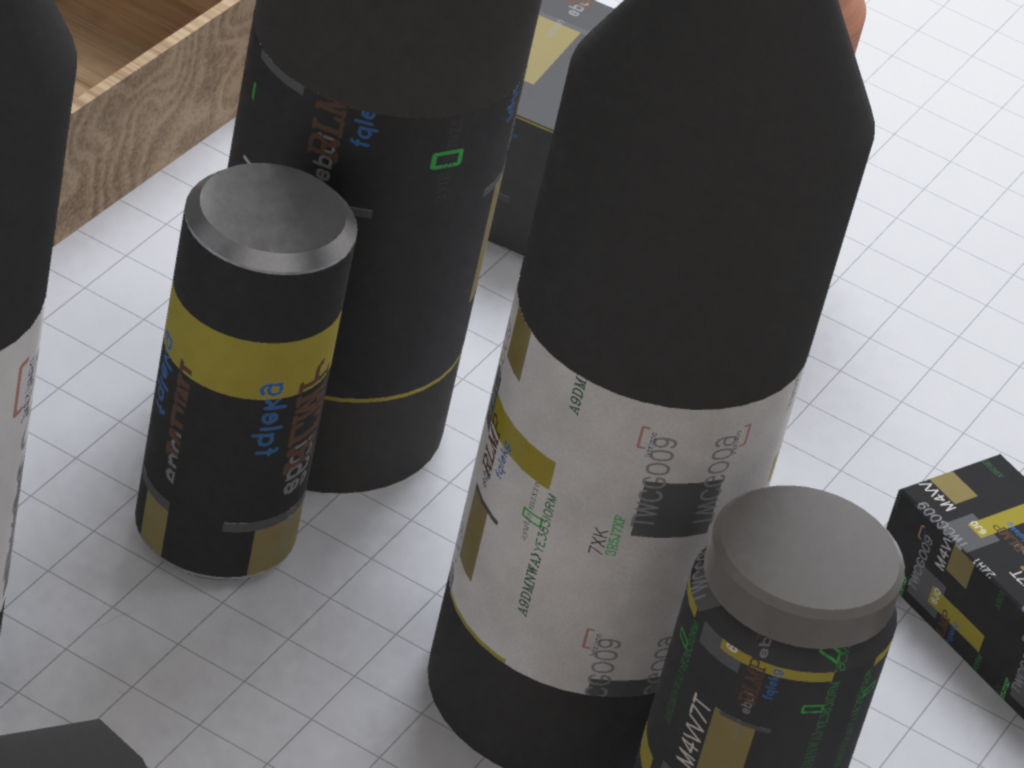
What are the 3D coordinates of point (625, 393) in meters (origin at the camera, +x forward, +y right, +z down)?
(1.049, 0.032, 0.003)

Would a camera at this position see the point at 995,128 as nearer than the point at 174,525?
No

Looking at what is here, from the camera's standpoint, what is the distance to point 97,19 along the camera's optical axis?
1.411 meters

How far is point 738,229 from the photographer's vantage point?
1010 millimetres

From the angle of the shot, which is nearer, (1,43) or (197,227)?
(1,43)

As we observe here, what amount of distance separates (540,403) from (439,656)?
12.3cm

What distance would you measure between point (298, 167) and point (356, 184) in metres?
0.020

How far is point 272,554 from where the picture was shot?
118.6 cm

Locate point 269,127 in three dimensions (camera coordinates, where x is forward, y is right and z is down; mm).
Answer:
(1157, -76, -80)

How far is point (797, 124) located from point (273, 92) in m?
0.212

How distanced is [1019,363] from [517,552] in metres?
0.323

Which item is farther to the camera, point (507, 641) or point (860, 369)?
point (860, 369)

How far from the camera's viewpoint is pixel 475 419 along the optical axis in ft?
4.184

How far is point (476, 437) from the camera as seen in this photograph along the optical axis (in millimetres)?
1268

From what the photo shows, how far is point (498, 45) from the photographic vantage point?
113.2 cm

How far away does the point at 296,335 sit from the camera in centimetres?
112.4

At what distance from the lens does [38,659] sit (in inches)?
45.11
